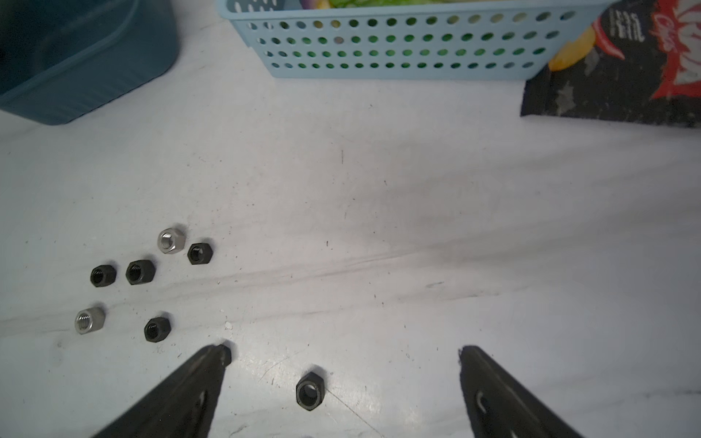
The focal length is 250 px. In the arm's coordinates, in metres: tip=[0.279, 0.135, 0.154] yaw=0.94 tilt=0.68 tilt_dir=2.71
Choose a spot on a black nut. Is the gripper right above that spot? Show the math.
Black nut: at (310, 387)
Going straight down, the gripper lands at: (366, 309)
Error right in the image ≈ -0.051 m
Error up in the image ≈ -0.064 m
Image right, in the arm's axes = (cos(yaw), sin(yaw)) = (cos(0.94), sin(0.94)) = (0.590, 0.808)
Image up, in the arm's axes = (-sin(yaw), cos(yaw)) = (-0.808, 0.590)
Move = error right × image right + error up × image up = -0.051 × (0.590, 0.808) + (-0.064) × (-0.808, 0.590) = (0.022, -0.079) m
New position = tip + move = (0.279, 0.135) + (0.022, -0.079) = (0.301, 0.056) m
Distance to move = √(0.022² + (-0.079)²) = 0.082 m
Lined up (within 0.02 m)? 0.082 ≥ 0.02, so no
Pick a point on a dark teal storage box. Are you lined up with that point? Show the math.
Dark teal storage box: at (52, 73)
Going straight down, the gripper lands at: (366, 309)
Error right in the image ≈ -0.314 m
Error up in the image ≈ 0.214 m
Image right, in the arm's axes = (cos(yaw), sin(yaw)) = (cos(0.94), sin(0.94)) = (0.590, 0.808)
Image up, in the arm's axes = (-sin(yaw), cos(yaw)) = (-0.808, 0.590)
Move = error right × image right + error up × image up = -0.314 × (0.590, 0.808) + 0.214 × (-0.808, 0.590) = (-0.358, -0.127) m
New position = tip + move = (0.279, 0.135) + (-0.358, -0.127) = (-0.079, 0.008) m
Distance to move = √((-0.358)² + (-0.127)²) = 0.380 m
Lined up (within 0.02 m)? 0.380 ≥ 0.02, so no
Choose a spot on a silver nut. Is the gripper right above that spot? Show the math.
Silver nut: at (171, 238)
Going straight down, the gripper lands at: (366, 309)
Error right in the image ≈ -0.212 m
Error up in the image ≈ 0.064 m
Image right, in the arm's axes = (cos(yaw), sin(yaw)) = (cos(0.94), sin(0.94)) = (0.590, 0.808)
Image up, in the arm's axes = (-sin(yaw), cos(yaw)) = (-0.808, 0.590)
Move = error right × image right + error up × image up = -0.212 × (0.590, 0.808) + 0.064 × (-0.808, 0.590) = (-0.177, -0.134) m
New position = tip + move = (0.279, 0.135) + (-0.177, -0.134) = (0.102, 0.001) m
Distance to move = √((-0.177)² + (-0.134)²) = 0.222 m
Lined up (within 0.02 m)? 0.222 ≥ 0.02, so no
